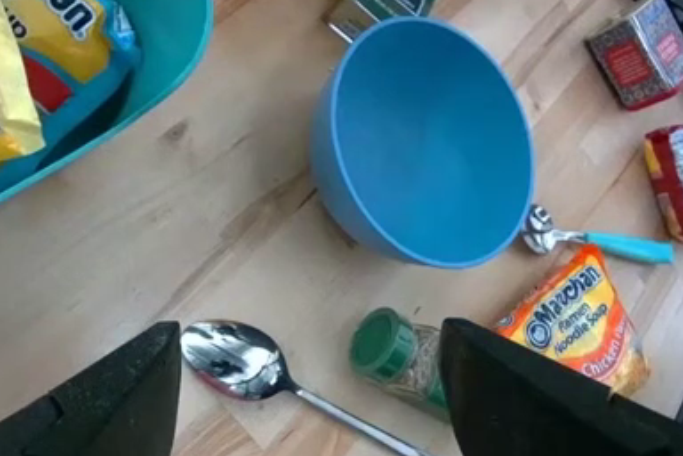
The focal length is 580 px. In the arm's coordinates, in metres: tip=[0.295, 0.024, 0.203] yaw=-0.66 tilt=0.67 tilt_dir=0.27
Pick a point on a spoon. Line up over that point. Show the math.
Spoon: at (230, 351)
Spot straight below the gripper: (107, 342)
Offset right in the picture ≈ 0.067 m
Offset up in the picture ≈ -0.005 m
Picture right, in the arm's axes = (cos(yaw), sin(yaw)) = (cos(-0.66), sin(-0.66)) = (0.790, -0.613)
Picture up, in the arm's axes = (-sin(yaw), cos(yaw)) = (0.613, 0.790)
Move = offset right × picture right + offset up × picture up = 0.067 × (0.790, -0.613) + (-0.005) × (0.613, 0.790) = (0.050, -0.045) m
Goal = tip + move = (0.295, 0.024) + (0.050, -0.045) = (0.345, -0.021) m
Length of the move = √(0.050² + (-0.045)²) = 0.067 m
Lined up before moving (within 0.02 m)? 0.067 ≥ 0.02, so no
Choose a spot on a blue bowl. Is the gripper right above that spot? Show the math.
Blue bowl: at (420, 129)
Spot straight below the gripper: (107, 342)
Offset right in the picture ≈ 0.205 m
Offset up in the picture ≈ 0.145 m
Picture right, in the arm's axes = (cos(yaw), sin(yaw)) = (cos(-0.66), sin(-0.66)) = (0.790, -0.613)
Picture up, in the arm's axes = (-sin(yaw), cos(yaw)) = (0.613, 0.790)
Move = offset right × picture right + offset up × picture up = 0.205 × (0.790, -0.613) + 0.145 × (0.613, 0.790) = (0.251, -0.011) m
Goal = tip + move = (0.295, 0.024) + (0.251, -0.011) = (0.546, 0.013) m
Length of the move = √(0.251² + (-0.011)²) = 0.251 m
Lined up (within 0.02 m)? 0.251 ≥ 0.02, so no
